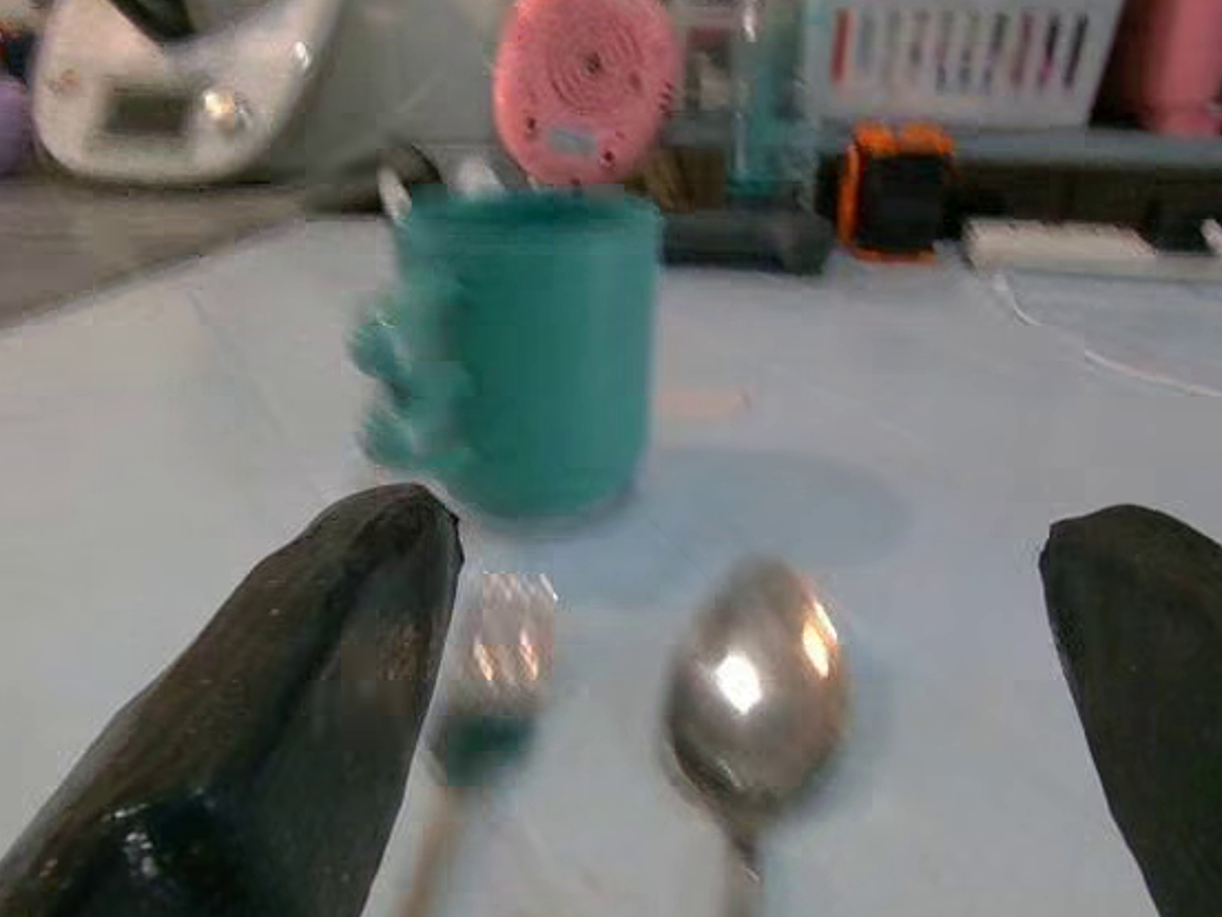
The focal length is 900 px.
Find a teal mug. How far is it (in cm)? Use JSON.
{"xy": [505, 348], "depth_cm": 24.3}
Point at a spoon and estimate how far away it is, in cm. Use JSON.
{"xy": [756, 714], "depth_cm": 18.6}
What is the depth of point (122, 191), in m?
0.837
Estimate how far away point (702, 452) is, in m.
0.339
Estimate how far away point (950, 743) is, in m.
0.202
